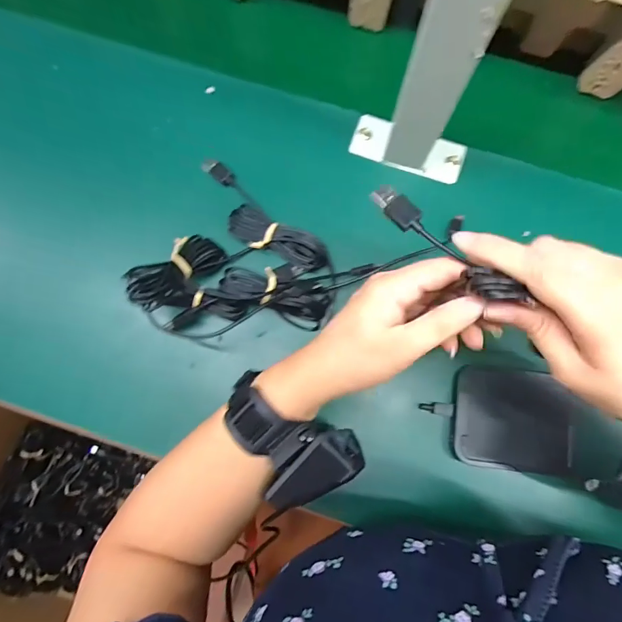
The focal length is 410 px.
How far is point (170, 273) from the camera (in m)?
0.33
